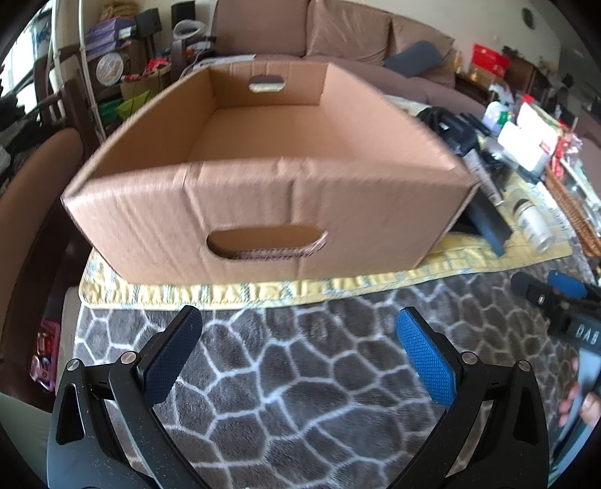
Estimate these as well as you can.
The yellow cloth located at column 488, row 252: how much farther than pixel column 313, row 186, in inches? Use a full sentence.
From the camera, the yellow cloth located at column 488, row 252 is more distant than pixel column 313, row 186 by 3.8 inches.

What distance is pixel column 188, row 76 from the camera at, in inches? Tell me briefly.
The camera depth at pixel column 188, row 76 is 9.1 inches.

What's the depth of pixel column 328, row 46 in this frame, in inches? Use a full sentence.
By my estimate, pixel column 328, row 46 is 40.6 inches from the camera.

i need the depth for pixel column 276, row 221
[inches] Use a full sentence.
The camera is separated from pixel column 276, row 221 by 4.1 inches.

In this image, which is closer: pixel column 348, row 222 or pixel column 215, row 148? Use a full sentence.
Checking pixel column 348, row 222 against pixel column 215, row 148, the one with less depth is pixel column 348, row 222.

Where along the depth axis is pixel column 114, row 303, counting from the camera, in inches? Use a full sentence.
Pixel column 114, row 303 appears at a camera distance of 5.2 inches.

